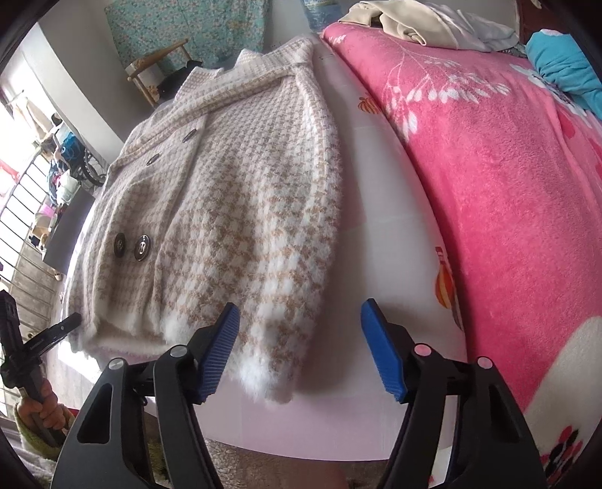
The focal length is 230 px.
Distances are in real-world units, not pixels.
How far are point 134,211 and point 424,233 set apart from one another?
0.983ft

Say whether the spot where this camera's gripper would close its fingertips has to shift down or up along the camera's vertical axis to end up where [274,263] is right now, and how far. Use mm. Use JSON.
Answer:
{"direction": "up", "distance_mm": 29}

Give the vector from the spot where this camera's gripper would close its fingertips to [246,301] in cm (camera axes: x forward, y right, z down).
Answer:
(1.5, -3.6, -0.4)

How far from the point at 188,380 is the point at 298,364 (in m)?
0.07

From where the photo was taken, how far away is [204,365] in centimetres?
7.0

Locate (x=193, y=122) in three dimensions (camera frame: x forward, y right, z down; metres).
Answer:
(0.307, -0.175, -0.210)

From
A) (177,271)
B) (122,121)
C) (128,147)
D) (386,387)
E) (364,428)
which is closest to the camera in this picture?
(386,387)

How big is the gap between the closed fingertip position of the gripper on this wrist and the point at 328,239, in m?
0.05

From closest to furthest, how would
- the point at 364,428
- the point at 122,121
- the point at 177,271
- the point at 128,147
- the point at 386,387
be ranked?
the point at 386,387 → the point at 364,428 → the point at 177,271 → the point at 128,147 → the point at 122,121

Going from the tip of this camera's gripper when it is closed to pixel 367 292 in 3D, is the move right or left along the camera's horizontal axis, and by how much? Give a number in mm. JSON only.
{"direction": "right", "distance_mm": 37}

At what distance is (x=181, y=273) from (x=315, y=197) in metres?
0.12

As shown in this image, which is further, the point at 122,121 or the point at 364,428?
the point at 122,121

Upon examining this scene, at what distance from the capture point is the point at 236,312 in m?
0.12

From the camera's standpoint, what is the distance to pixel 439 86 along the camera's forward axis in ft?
0.50

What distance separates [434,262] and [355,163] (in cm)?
9.4

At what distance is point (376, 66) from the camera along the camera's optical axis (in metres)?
0.23

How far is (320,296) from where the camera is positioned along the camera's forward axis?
127 mm

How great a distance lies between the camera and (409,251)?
0.13m

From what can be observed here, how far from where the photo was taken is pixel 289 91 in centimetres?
26.2

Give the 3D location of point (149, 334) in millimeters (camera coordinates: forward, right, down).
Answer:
(152, -124, 69)

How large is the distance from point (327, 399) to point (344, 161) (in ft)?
0.54

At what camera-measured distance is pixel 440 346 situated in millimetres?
99

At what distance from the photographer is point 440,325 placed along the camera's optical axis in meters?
0.10

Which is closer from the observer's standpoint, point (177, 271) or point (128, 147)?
point (177, 271)

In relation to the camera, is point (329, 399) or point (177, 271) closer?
point (329, 399)

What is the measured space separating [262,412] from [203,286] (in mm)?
95

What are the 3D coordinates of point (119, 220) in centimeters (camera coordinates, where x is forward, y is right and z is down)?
(20.7, -20.9, -3.6)
